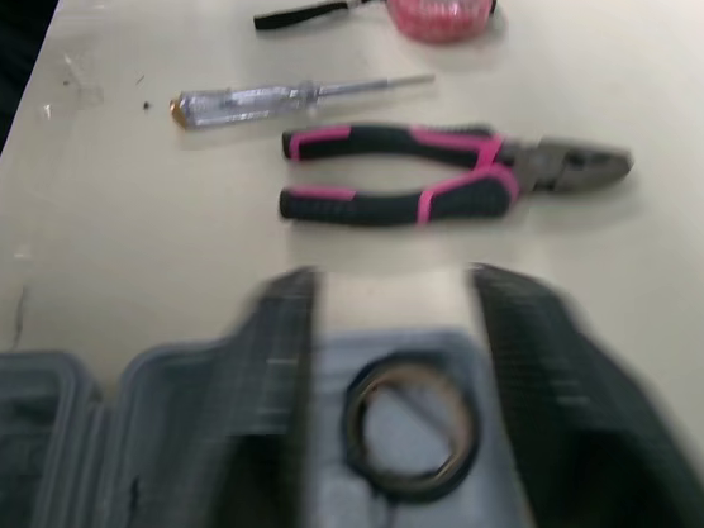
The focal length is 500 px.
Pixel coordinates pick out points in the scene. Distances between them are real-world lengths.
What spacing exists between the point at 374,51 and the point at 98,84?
146 millimetres

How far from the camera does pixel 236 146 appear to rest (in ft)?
0.76

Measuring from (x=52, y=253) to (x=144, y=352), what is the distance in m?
0.08

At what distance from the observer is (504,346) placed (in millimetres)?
79

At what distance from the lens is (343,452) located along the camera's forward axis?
0.16 metres

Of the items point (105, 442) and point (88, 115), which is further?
point (88, 115)

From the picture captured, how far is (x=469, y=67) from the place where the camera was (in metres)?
0.26

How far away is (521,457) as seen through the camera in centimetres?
7.4

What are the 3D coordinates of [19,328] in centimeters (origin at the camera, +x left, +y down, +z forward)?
(12.4, 2.4, 18.3)

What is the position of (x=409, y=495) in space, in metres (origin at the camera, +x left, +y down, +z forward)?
(-0.017, 0.070, 0.151)

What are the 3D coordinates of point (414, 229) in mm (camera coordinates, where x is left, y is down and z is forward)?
(-26, -14, 207)

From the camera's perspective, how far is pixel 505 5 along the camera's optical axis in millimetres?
291

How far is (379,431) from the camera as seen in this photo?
0.526ft

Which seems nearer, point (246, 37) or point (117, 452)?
point (117, 452)

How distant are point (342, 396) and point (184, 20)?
0.24 m

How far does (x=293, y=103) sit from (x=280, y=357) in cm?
19.9

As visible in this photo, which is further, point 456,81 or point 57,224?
point 456,81

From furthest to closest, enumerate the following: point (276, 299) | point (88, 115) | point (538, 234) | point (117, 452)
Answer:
1. point (88, 115)
2. point (538, 234)
3. point (117, 452)
4. point (276, 299)

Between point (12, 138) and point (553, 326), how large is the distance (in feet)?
0.86

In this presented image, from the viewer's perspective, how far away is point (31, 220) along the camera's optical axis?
21.0cm

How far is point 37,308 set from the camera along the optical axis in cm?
18.8

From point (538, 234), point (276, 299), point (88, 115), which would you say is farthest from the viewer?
point (88, 115)

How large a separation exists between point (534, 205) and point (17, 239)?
219 millimetres
